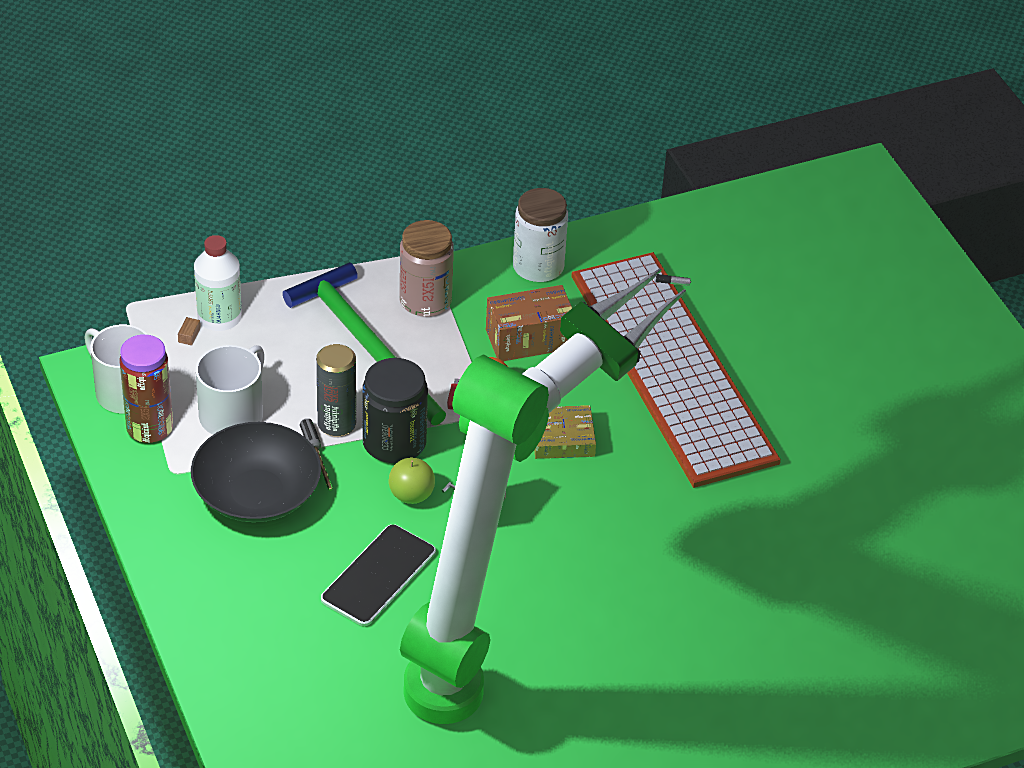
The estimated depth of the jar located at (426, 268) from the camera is 3.60 metres.
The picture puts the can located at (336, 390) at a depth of 3.44 metres.
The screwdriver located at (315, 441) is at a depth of 3.48 metres.
